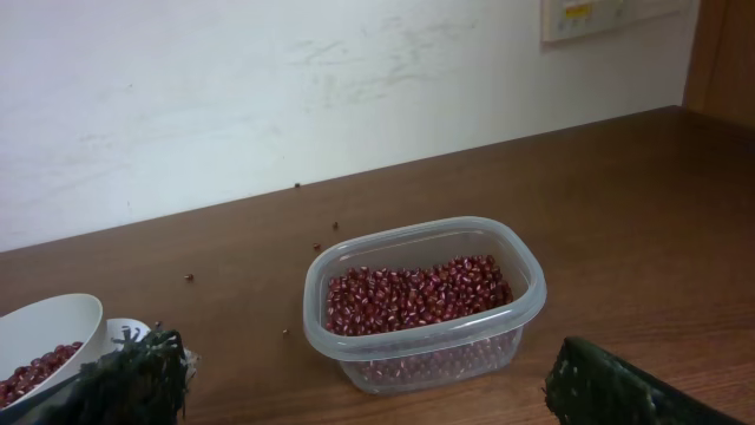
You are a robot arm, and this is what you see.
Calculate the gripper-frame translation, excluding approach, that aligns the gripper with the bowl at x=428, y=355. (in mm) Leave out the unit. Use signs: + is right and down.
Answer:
[+34, +111]
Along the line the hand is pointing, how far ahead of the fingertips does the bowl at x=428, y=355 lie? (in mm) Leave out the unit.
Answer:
110
